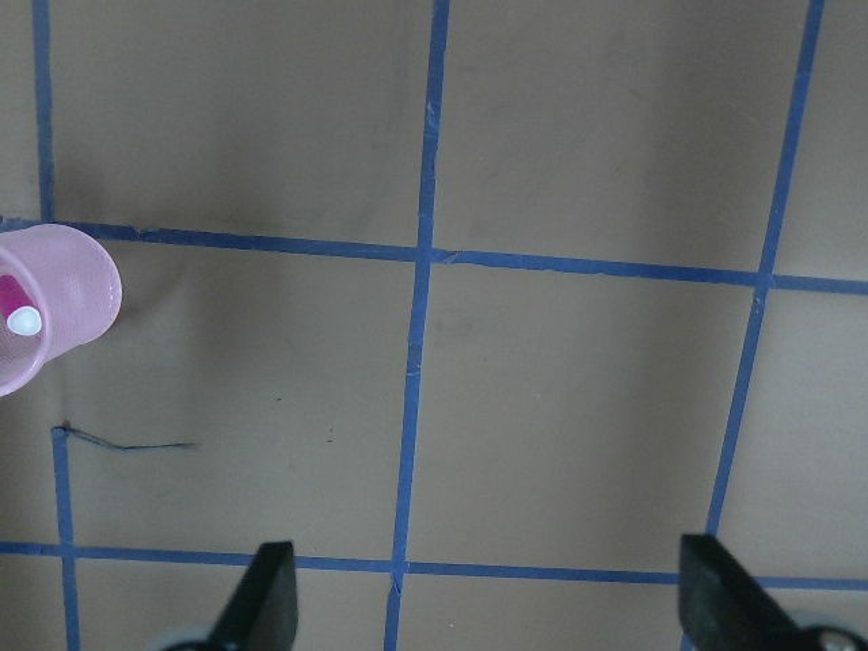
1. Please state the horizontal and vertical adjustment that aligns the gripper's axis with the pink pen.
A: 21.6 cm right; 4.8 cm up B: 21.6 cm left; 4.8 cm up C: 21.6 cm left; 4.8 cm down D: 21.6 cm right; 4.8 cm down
B
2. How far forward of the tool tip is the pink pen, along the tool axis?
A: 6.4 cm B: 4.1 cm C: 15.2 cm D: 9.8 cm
C
